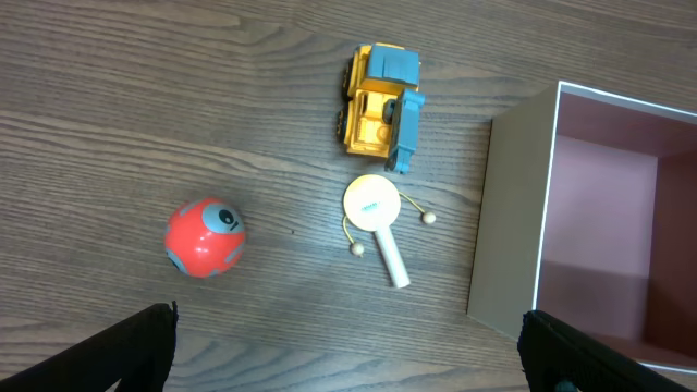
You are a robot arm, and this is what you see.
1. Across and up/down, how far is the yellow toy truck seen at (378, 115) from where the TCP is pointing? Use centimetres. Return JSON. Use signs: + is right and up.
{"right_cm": 2.1, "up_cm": 0.8}
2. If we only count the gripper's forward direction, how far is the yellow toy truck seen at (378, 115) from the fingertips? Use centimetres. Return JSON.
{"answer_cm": 20.0}
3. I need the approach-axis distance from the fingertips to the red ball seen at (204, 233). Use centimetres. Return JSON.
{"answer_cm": 13.8}
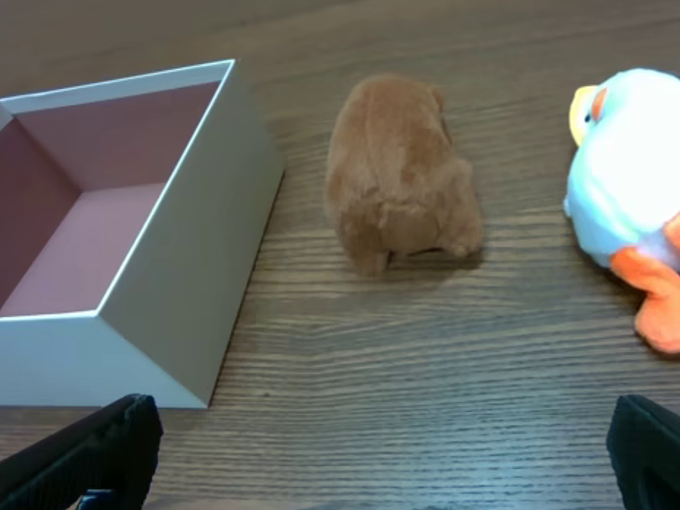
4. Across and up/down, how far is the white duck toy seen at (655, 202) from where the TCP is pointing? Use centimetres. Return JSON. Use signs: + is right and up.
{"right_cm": 12.2, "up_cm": 0.3}
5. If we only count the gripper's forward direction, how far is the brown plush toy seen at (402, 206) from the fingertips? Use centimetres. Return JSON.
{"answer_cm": 14.9}
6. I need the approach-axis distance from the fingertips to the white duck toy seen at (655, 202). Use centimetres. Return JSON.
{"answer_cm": 12.7}
